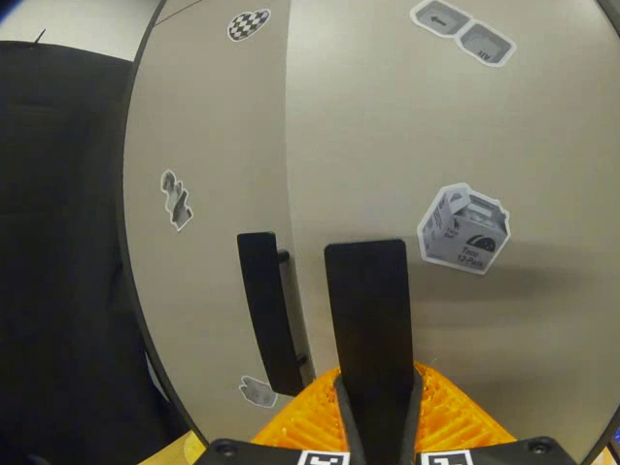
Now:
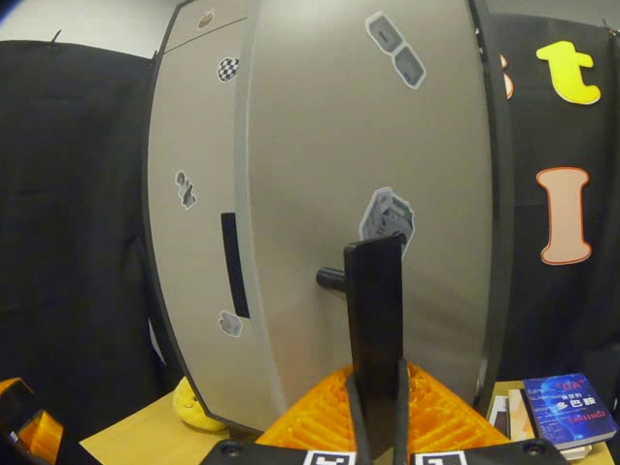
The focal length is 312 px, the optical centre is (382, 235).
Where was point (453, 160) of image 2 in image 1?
[546, 152]
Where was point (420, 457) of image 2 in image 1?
on the gripper
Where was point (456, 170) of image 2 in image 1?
[550, 164]
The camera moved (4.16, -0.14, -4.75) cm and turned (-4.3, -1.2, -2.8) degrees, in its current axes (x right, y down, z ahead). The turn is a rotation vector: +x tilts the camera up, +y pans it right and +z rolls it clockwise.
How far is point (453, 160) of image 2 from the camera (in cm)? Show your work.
Match in image 1: (546, 152)
Lens distortion: too large to triangulate
Estimated depth ≈ 17.0 cm
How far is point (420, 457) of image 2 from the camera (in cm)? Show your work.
Match in image 1: it moves with the camera, so can't triangulate
Estimated depth ≈ 7.0 cm
